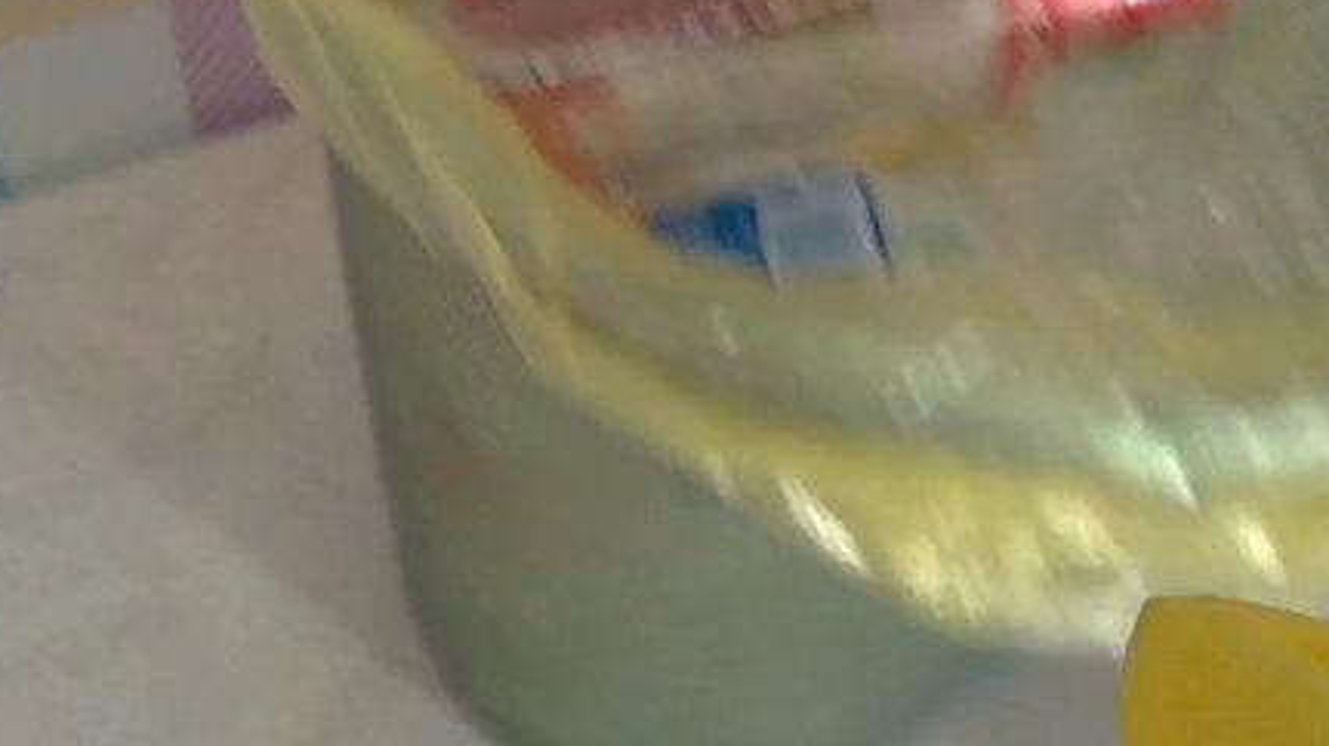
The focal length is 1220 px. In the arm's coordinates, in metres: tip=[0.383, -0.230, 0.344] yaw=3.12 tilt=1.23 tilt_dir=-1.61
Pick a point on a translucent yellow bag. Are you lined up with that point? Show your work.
Translucent yellow bag: at (1025, 451)
Spot straight below the gripper: below the image
Error right in the image: about 0.074 m
Error up in the image: about 0.053 m
Image right, in the arm's axes = (cos(yaw), sin(yaw)) = (cos(3.12), sin(3.12)) = (-1.000, 0.022)
Image up, in the arm's axes = (-sin(yaw), cos(yaw)) = (-0.022, -1.000)
Move = error right * image right + error up * image up = 0.074 * (-1.000, 0.022) + 0.053 * (-0.022, -1.000) = (-0.075, -0.051) m
Goal = tip + move = (0.383, -0.230) + (-0.075, -0.051) = (0.308, -0.281) m
Length of the move = sqrt((-0.075)^2 + (-0.051)^2) = 0.091 m
Lined up (within 0.02 m)? 0.091 >= 0.02, so no
